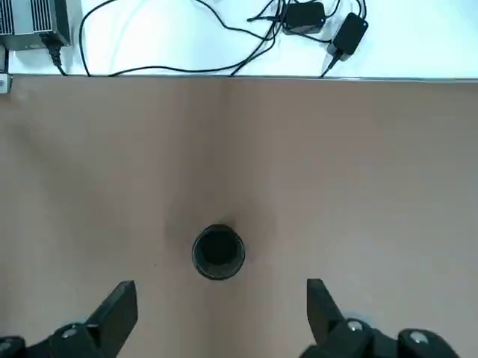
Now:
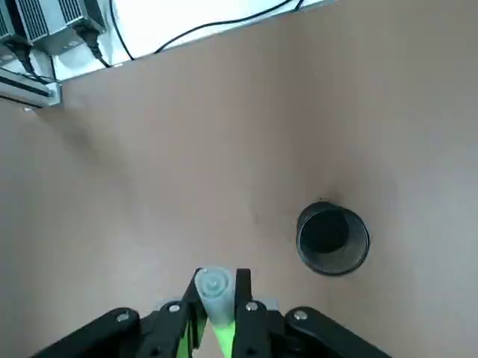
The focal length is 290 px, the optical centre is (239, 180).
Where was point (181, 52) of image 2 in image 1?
[133, 81]
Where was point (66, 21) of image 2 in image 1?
[35, 29]
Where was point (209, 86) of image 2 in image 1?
[151, 114]
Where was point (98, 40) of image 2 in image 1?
[60, 51]
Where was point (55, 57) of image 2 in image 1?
[12, 52]
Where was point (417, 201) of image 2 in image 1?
[288, 235]
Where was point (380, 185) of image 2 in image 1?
[265, 219]
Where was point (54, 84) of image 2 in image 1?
[5, 75]
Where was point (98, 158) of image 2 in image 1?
[35, 151]
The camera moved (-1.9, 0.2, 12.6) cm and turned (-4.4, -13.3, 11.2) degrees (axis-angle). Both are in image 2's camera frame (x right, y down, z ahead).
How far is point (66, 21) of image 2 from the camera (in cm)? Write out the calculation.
In image 1: (35, 29)
Lens distortion: small
Corrected for the turn = (35, 29) rotated by (4.4, 13.3, -11.2) degrees = (94, 55)
Parallax in y = 55 − 21 = 34 px
Pixels from centre = 55 − 180 = -125 px
Depth = (focal length × move down − pixels from centre × move ahead) / parallax = (290 × 0.2 − (-125) × 12.6) / 34 = (58 − (-1575)) / 34 = 1633 / 34 = 48.0 cm
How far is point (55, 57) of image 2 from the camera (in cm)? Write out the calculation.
In image 1: (12, 52)
Lens distortion: small
Corrected for the turn = (12, 52) rotated by (4.4, 13.3, -11.2) degrees = (81, 81)
Parallax in x = 81 − 55 = 26 px
Pixels from centre = 81 − 239 = -158 px
Depth = (focal length × move right − pixels from centre × move ahead) / parallax = (290 × (-1.9) − (-158) × 12.6) / 26 = (-551 − (-1990.8)) / 26 = 1439.8 / 26 = 55.4 cm
